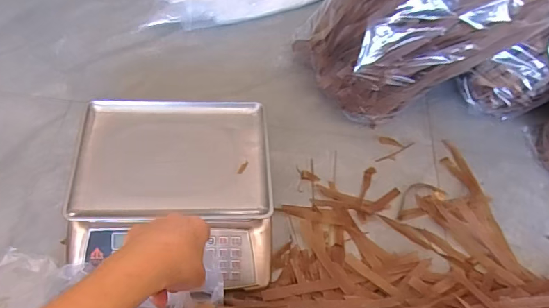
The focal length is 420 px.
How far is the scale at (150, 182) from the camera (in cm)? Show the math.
Endpoints: (65, 203), (273, 201)
True size ≈ 36.3 cm
Size in pixels = √((273 − 65)² + (203 − 201)²) = 208 px
Distance = focal length × true size / size in pixels = 420 × 36.3 / 208 = 73.3 cm
